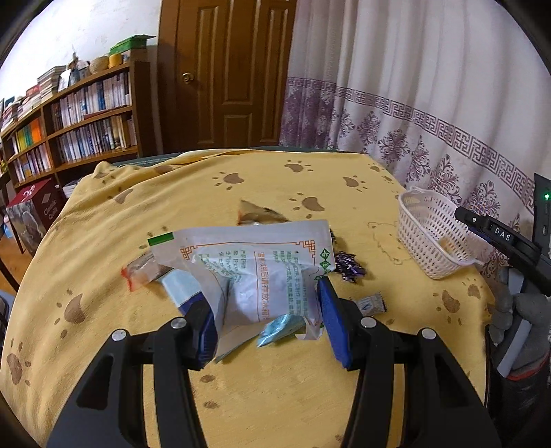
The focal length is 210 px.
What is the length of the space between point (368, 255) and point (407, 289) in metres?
0.08

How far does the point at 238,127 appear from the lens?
1.27m

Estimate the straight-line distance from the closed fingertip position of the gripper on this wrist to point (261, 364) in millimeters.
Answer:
108

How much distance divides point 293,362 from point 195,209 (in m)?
0.27

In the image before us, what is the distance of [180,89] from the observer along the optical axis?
1.02m

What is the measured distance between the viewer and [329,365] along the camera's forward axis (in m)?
0.18

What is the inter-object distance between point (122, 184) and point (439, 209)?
0.63m

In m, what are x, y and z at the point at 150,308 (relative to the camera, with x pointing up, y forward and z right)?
(-0.093, 0.199, -0.141)

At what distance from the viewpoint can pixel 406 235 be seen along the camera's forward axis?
11.03 inches

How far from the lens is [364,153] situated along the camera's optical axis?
2.457ft

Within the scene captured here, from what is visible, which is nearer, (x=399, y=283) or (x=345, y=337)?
(x=345, y=337)

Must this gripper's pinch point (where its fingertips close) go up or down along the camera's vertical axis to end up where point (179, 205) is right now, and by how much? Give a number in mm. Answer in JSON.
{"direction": "up", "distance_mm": 73}

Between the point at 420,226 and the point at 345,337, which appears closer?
the point at 345,337

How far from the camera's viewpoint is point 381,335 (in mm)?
66

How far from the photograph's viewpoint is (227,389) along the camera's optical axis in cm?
15.1

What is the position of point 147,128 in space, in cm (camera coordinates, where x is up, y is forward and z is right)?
(60.1, 101.5, -76.5)

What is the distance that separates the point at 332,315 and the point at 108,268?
0.921 ft

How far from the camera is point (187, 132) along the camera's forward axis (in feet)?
3.99

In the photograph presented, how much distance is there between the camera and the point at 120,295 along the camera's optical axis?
0.20 metres

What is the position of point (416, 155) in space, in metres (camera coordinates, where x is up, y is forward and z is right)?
(0.202, 0.475, 0.405)

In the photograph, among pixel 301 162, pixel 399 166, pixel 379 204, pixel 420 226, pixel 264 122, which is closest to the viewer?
pixel 420 226

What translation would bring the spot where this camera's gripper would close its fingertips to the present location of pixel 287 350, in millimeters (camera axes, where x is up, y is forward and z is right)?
(-89, 57, 14)

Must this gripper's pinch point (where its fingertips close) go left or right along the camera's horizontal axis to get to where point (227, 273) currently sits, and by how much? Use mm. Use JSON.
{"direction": "left", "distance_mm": 23}

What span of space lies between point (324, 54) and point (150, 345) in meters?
1.11

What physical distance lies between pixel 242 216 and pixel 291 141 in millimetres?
980

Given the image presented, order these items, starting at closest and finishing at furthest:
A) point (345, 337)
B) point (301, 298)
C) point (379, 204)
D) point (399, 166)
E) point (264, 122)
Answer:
point (345, 337) < point (301, 298) < point (379, 204) < point (399, 166) < point (264, 122)

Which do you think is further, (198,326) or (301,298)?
(301,298)
